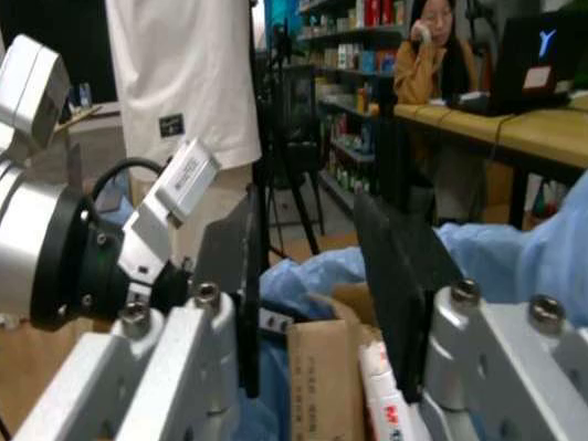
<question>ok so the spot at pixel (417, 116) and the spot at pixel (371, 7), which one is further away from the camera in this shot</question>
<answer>The spot at pixel (371, 7).</answer>
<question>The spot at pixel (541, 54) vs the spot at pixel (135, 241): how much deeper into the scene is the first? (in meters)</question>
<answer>1.09 m.</answer>
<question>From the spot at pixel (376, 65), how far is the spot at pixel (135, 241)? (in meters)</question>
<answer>2.67 m.</answer>
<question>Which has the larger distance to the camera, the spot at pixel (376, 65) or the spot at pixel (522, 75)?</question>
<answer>The spot at pixel (376, 65).</answer>
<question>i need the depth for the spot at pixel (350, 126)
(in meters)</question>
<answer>3.01 m.</answer>
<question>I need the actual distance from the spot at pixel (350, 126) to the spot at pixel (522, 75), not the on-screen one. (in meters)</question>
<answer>1.74 m.</answer>
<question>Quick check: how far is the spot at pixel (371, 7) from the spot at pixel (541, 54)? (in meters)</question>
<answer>1.49 m.</answer>
